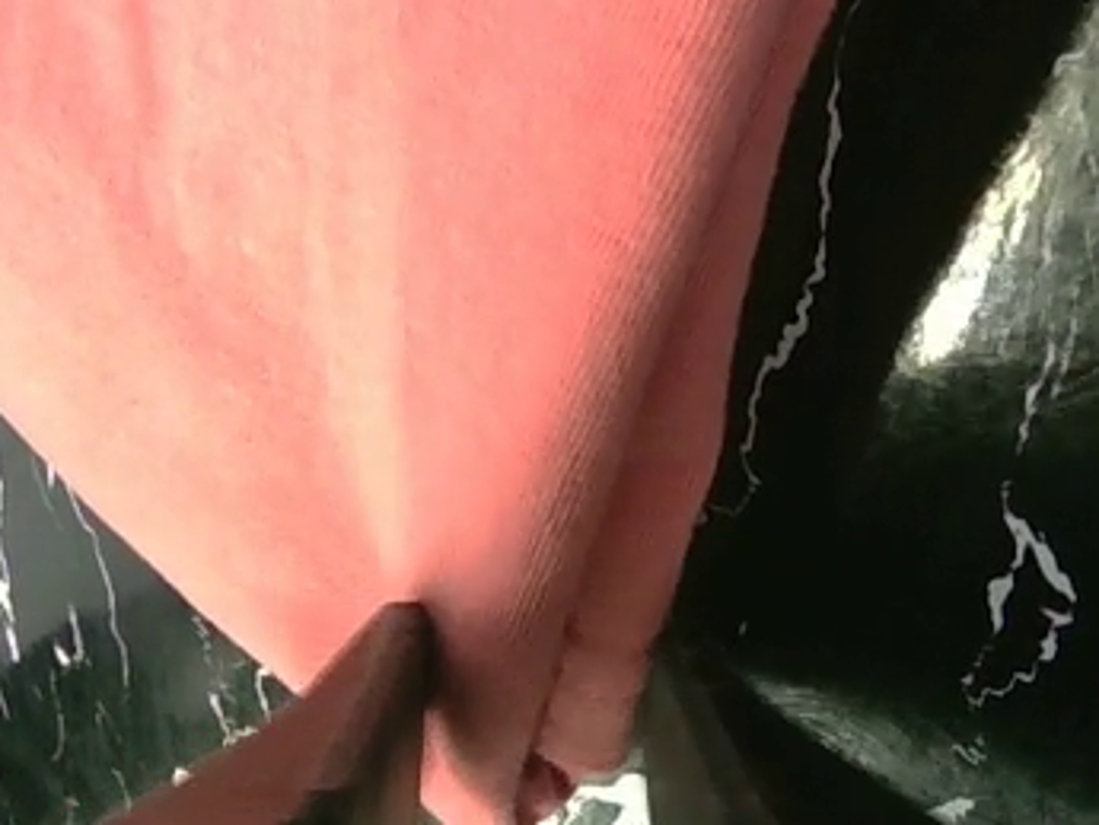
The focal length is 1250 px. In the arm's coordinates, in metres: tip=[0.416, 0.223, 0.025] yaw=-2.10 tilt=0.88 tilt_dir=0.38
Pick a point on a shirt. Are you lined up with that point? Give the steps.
Shirt: at (313, 138)
Spot straight below the gripper: (530, 631)
Gap right in the picture ≈ -0.032 m
Gap up in the picture ≈ 0.055 m
Picture right, in the arm's axes = (cos(yaw), sin(yaw)) = (cos(-2.10), sin(-2.10)) = (-0.505, -0.863)
Picture up, in the arm's axes = (-sin(yaw), cos(yaw)) = (0.863, -0.505)
Move = gap right * picture right + gap up * picture up = -0.032 * (-0.505, -0.863) + 0.055 * (0.863, -0.505) = (0.064, 0.000) m
Target = tip + move = (0.416, 0.223) + (0.064, 0.000) = (0.480, 0.223) m
Distance to move = sqrt(0.064^2 + 0.000^2) = 0.064 m
Lined up (within 0.02 m)? 0.064 >= 0.02, so no
